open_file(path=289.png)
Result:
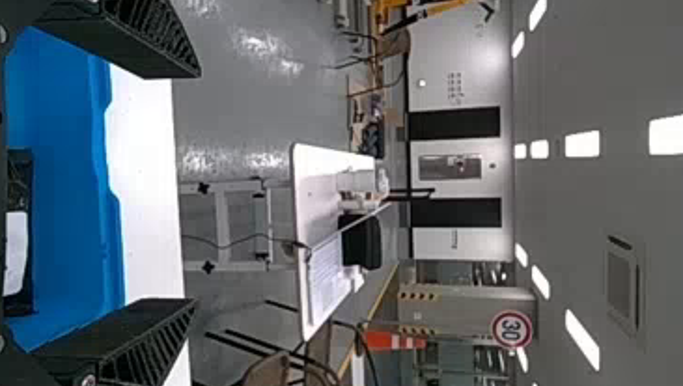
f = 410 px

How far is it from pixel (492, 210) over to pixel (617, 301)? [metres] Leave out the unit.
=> 4.91
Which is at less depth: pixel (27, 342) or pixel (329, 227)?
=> pixel (27, 342)
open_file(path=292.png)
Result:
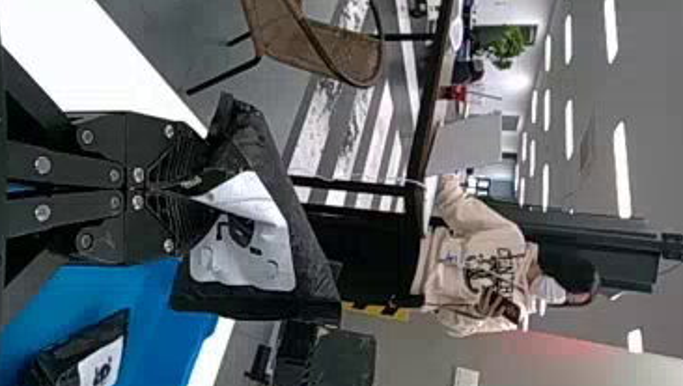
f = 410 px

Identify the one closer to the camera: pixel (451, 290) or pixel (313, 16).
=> pixel (451, 290)
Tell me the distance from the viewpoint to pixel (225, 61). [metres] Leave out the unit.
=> 1.82
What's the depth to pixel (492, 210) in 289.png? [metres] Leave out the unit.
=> 8.72
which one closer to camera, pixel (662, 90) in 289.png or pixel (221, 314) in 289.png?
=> pixel (221, 314) in 289.png
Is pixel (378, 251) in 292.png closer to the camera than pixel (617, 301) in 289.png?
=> Yep.
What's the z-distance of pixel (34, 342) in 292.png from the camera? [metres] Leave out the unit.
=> 0.38
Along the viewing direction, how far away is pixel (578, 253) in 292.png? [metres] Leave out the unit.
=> 1.72
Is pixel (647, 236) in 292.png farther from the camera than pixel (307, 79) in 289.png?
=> Nope.
